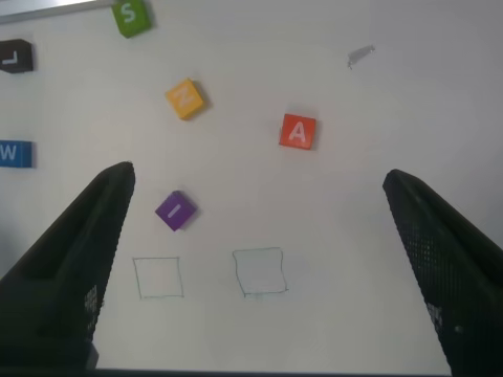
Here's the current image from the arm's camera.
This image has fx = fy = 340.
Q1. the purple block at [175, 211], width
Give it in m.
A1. ~0.032 m

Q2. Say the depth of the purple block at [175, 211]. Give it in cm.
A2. ~34.4 cm

